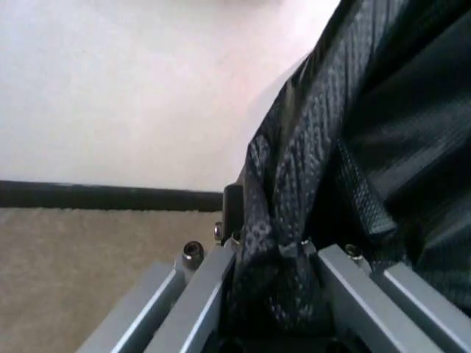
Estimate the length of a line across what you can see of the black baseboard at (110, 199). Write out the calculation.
Actual size ~ 4.3 cm
Edges: (110, 209), (111, 187)
Apparent size = sqrt((111 - 110)**2 + (209 - 187)**2) = 22 px
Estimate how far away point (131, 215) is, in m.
0.507
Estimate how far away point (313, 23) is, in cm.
36.0
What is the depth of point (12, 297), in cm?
35.7
